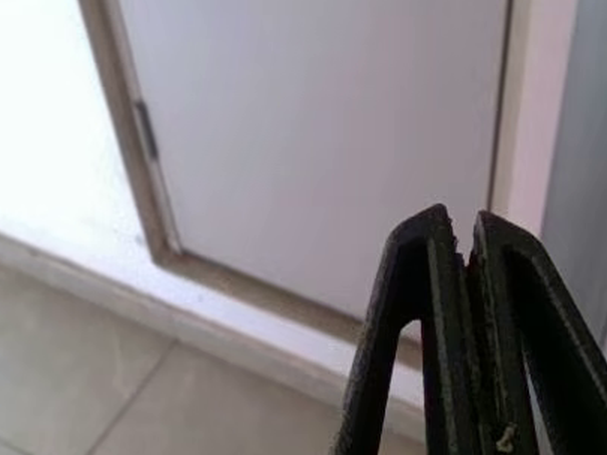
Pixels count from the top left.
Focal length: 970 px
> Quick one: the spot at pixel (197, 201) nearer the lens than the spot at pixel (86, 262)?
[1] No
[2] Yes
2
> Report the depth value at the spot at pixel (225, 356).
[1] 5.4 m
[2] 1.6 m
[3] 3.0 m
2
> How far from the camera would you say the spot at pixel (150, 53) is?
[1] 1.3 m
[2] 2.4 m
1
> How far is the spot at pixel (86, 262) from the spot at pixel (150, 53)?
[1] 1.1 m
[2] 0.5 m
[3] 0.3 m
2
